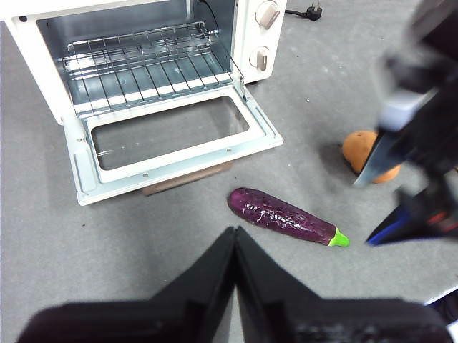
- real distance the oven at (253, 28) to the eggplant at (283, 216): 28 centimetres
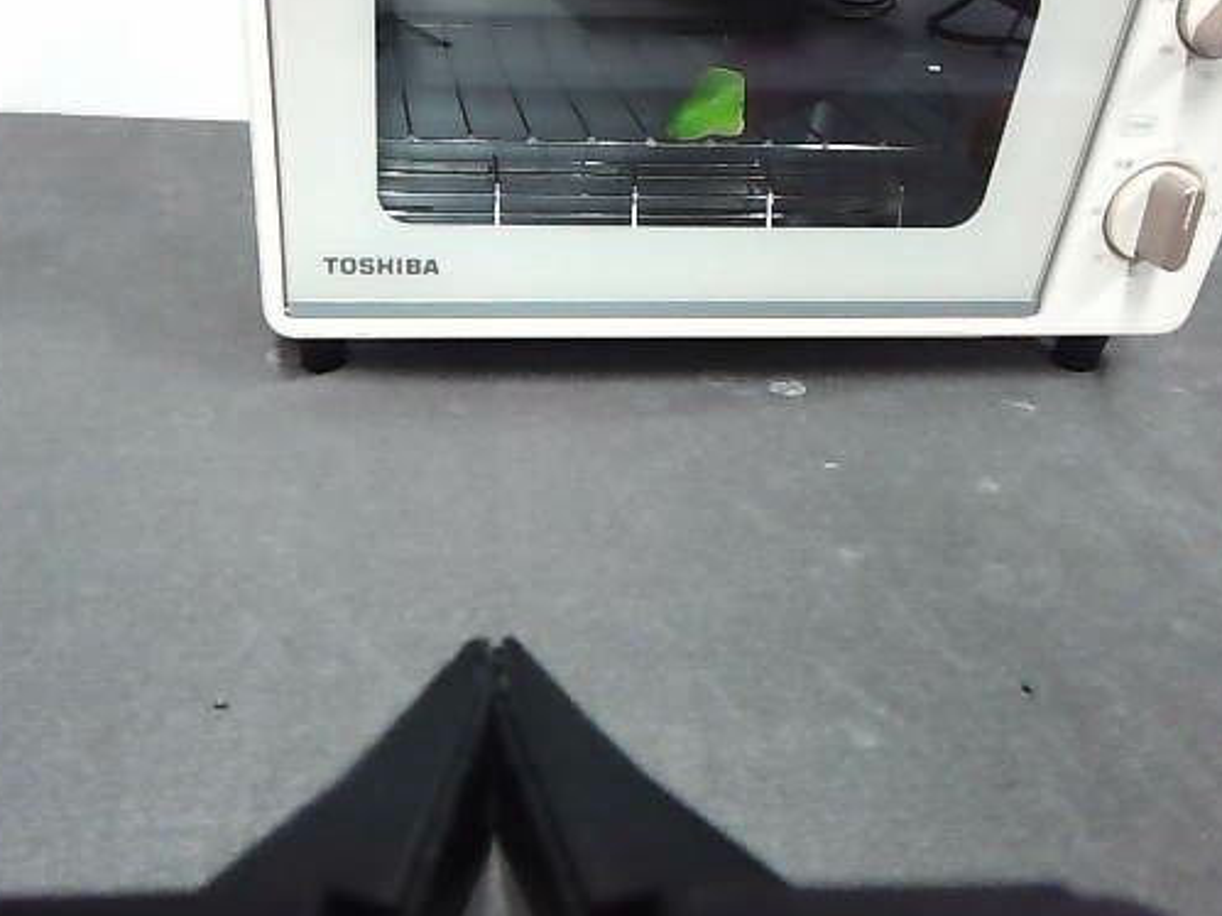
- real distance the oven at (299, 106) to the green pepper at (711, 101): 14 centimetres
